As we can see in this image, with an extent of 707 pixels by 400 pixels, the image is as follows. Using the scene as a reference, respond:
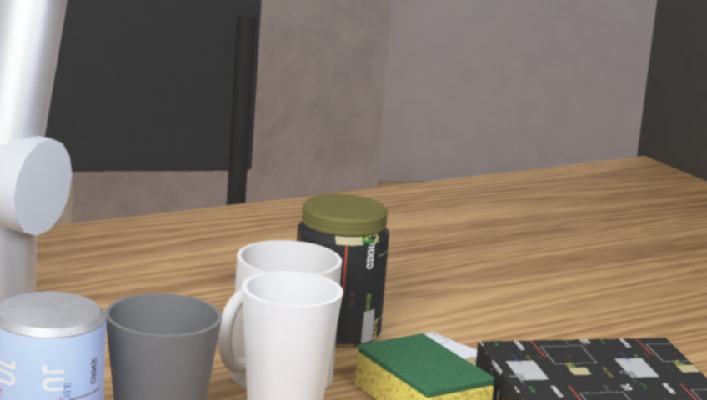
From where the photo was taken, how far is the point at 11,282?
130.9 cm

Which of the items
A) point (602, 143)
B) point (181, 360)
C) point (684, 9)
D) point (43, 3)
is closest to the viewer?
point (181, 360)

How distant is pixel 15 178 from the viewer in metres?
1.261

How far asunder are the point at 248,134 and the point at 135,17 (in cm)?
23.8

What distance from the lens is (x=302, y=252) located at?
1355 millimetres

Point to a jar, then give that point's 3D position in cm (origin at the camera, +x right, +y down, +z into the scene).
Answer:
(358, 255), at (0.4, 4.3, 138.0)

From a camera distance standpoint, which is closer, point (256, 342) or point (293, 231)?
point (256, 342)

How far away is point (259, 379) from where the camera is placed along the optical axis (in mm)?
1220

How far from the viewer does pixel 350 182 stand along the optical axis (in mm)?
3880

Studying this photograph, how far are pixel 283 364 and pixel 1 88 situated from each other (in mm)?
292

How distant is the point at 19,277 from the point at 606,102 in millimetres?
3536

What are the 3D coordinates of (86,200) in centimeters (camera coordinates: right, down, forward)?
(-53.6, 0.1, 353.4)

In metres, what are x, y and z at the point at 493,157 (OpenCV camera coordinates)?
(0.370, -0.114, 4.674)

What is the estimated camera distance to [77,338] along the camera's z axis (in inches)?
44.14

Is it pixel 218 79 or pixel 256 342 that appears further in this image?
pixel 218 79

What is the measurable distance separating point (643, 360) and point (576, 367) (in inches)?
2.29

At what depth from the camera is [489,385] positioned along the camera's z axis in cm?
128.6

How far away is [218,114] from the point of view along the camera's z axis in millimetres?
2535
